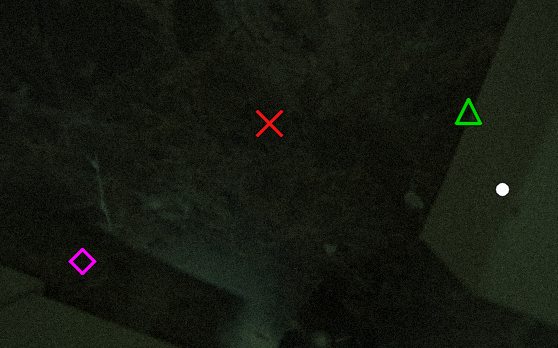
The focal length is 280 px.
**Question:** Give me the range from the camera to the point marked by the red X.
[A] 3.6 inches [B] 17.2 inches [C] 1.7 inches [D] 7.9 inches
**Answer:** [A] 3.6 inches

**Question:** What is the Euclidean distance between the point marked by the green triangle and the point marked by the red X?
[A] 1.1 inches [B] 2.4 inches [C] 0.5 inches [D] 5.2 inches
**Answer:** [B] 2.4 inches

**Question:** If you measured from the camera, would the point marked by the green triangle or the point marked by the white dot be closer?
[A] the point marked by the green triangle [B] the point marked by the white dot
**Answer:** [B] the point marked by the white dot

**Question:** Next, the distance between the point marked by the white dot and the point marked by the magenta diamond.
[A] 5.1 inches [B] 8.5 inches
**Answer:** [A] 5.1 inches

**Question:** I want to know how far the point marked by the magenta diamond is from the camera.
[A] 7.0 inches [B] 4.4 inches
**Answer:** [B] 4.4 inches

